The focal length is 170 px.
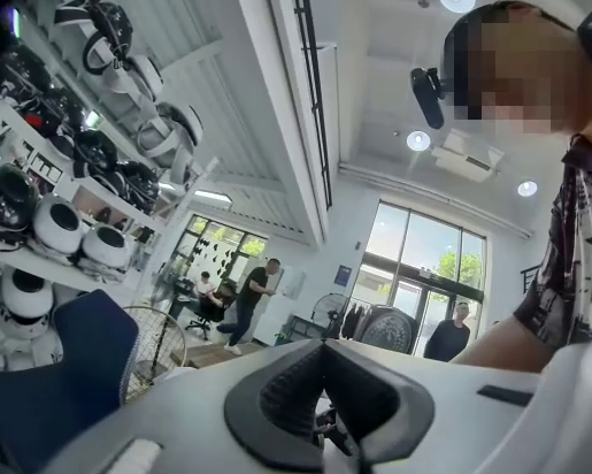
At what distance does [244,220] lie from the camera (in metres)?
4.986

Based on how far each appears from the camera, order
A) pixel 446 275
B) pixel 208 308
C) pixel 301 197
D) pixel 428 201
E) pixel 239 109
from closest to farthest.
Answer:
pixel 239 109
pixel 301 197
pixel 208 308
pixel 446 275
pixel 428 201

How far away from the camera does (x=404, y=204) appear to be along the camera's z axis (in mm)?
4445

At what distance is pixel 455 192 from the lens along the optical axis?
3.666 meters

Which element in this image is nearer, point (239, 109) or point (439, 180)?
point (239, 109)

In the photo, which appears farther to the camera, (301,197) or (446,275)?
(446,275)

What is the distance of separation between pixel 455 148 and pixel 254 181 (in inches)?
179.99

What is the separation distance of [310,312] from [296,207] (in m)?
2.336

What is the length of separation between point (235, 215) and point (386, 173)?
469.0cm

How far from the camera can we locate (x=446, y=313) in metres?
3.087

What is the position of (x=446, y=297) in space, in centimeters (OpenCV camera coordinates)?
(386.5, 150.5, 325.7)

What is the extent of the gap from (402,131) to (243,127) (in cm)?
409.6

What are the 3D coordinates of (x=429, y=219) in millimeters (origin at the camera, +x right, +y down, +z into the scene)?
(3927, -616, 4216)

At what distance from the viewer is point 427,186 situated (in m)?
3.882

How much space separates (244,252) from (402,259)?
14.299 ft

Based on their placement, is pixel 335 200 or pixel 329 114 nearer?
pixel 329 114

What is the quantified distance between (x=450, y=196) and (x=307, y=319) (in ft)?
16.561

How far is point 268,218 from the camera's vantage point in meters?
4.449

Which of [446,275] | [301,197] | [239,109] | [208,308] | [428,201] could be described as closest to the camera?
[239,109]

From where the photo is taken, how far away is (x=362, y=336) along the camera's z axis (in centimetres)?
49.9

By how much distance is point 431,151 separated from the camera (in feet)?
10.768

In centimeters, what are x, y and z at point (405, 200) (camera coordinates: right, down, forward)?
(309.6, -110.7, 431.5)

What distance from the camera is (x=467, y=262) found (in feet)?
11.258
